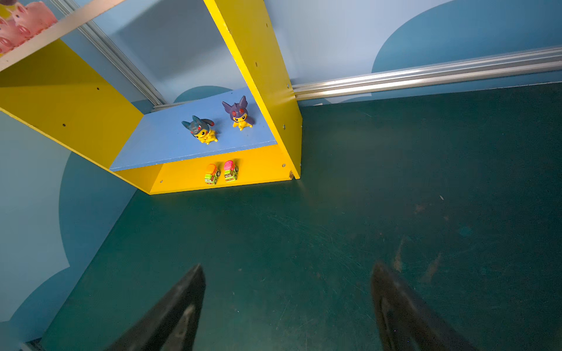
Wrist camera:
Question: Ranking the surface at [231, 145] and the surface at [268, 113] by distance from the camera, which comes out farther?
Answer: the surface at [231, 145]

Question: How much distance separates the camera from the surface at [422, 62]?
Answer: 46.8cm

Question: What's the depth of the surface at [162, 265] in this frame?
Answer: 48.8cm

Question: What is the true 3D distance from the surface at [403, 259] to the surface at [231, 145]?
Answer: 38.2cm

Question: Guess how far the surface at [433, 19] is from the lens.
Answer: 40.3cm

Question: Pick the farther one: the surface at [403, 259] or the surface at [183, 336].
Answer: the surface at [403, 259]

